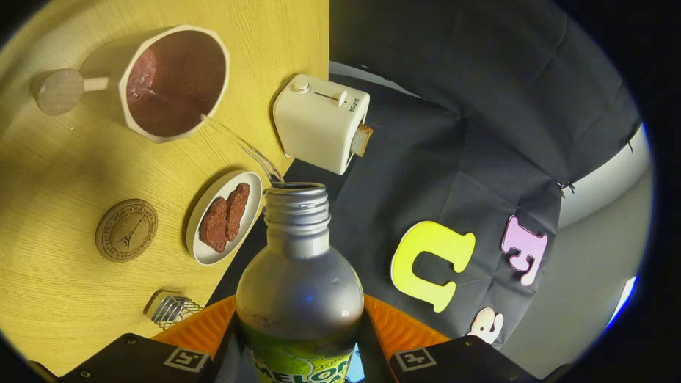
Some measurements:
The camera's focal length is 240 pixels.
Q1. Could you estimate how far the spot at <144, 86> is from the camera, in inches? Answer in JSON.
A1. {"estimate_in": 5.0}

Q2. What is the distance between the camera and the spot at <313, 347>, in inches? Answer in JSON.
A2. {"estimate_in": 3.4}

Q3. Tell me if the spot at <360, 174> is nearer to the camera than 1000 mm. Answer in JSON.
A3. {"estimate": true}

